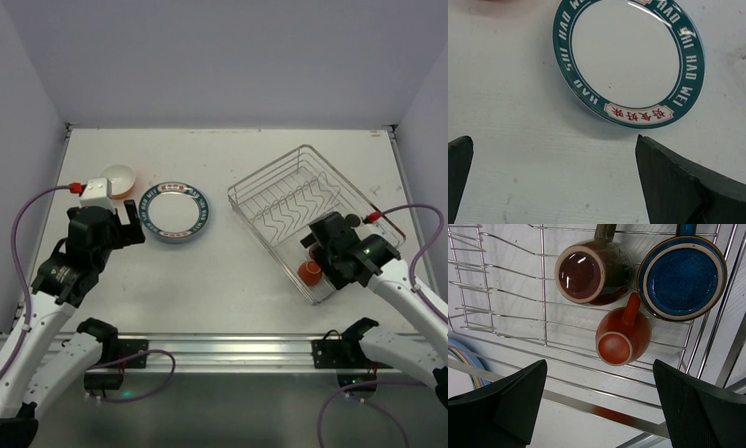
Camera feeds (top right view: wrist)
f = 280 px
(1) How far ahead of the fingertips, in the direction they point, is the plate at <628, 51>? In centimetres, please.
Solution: Approx. 22.0 cm.
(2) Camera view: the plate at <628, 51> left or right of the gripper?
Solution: Right.
